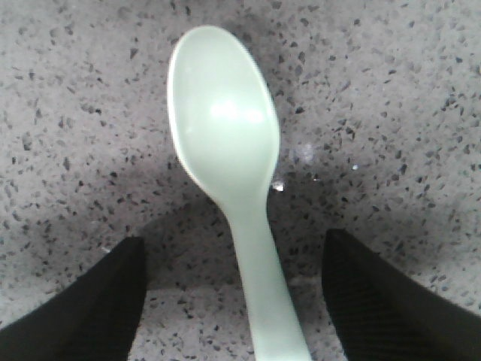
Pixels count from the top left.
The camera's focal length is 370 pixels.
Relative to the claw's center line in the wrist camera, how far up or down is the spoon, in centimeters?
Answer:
Up 4.0 centimeters
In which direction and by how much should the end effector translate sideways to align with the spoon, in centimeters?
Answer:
Left 0.2 centimeters
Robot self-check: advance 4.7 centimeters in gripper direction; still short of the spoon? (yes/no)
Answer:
No
